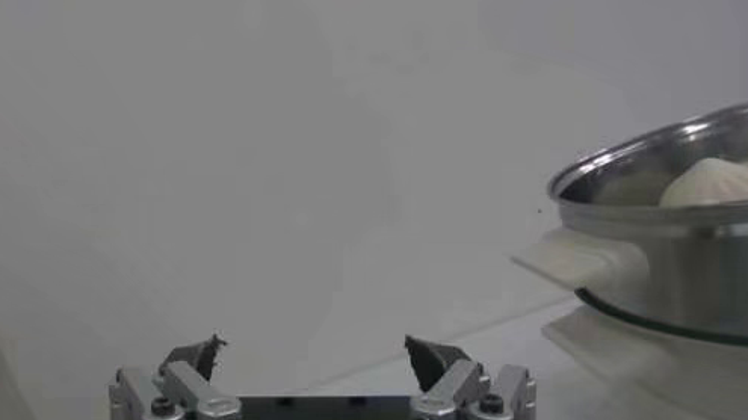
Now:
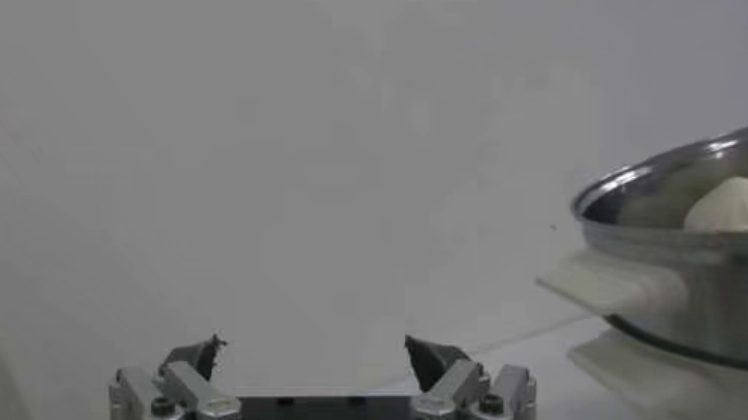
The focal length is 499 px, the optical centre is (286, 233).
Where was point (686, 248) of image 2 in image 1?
[653, 223]
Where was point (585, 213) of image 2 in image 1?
[562, 194]
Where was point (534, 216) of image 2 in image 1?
[519, 200]
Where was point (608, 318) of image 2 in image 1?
[578, 292]
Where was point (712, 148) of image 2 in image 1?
[685, 131]
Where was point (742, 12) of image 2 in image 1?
out of view
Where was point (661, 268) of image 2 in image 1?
[627, 243]
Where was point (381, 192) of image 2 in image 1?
[369, 176]
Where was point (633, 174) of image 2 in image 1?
[610, 156]
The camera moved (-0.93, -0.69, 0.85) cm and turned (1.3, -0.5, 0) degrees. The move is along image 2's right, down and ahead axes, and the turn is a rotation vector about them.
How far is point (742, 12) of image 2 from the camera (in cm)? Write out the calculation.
Same point in image 1: out of view, so can't triangulate
Depth ≈ 60.3 cm
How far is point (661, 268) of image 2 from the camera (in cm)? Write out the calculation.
Same point in image 1: (627, 243)
Lens distortion: small
Corrected for the turn = (627, 243) rotated by (-1.3, 0.5, 0) degrees = (634, 254)
Shift in x = 634 − 661 = -27 px
Pixels from centre = 634 − 286 = 348 px
Depth = (focal length × move right − pixels from centre × move ahead) / shift = (499 × (-0.93) − 348 × 0.85) / (-27) = (-464.07 − 295.8) / (-27) = -759.87 / (-27) = 28.1 cm
